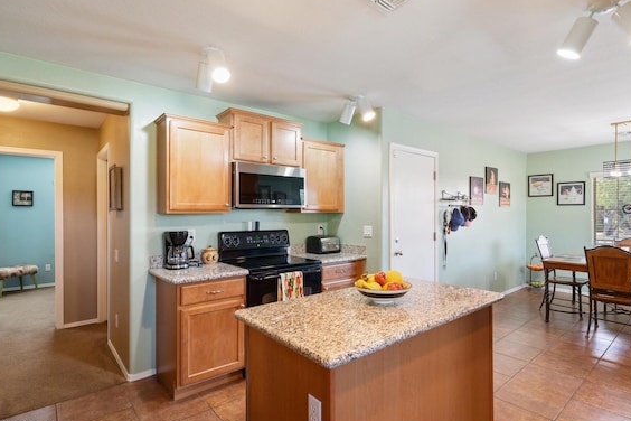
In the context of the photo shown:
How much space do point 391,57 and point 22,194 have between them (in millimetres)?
6956

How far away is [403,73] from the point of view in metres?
2.65

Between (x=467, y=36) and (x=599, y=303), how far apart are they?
4912 millimetres

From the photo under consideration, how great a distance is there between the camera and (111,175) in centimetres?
355

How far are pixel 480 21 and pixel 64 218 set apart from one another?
186 inches

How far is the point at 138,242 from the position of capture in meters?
2.89

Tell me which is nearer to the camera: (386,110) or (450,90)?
(450,90)

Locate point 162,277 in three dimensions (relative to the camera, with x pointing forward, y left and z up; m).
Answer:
(2.66, 1.15, -0.50)

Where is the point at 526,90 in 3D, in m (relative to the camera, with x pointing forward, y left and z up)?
(2.98, -1.89, 1.07)

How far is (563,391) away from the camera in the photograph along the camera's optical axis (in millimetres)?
2542

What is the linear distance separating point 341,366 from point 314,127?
3213 mm

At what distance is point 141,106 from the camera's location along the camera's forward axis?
293 centimetres

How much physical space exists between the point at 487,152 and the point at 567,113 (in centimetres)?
149

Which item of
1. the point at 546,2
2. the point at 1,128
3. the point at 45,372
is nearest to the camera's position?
the point at 546,2

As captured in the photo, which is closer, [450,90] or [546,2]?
[546,2]

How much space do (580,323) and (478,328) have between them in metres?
3.30

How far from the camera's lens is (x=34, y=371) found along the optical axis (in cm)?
307

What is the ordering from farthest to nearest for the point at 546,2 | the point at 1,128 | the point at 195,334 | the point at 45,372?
the point at 1,128 > the point at 45,372 > the point at 195,334 > the point at 546,2

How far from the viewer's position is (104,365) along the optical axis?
318cm

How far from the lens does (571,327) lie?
12.7ft

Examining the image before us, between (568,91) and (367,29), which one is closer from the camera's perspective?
(367,29)

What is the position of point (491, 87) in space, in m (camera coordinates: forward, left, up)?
(2.94, -1.55, 1.07)

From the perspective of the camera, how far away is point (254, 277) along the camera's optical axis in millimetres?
2802
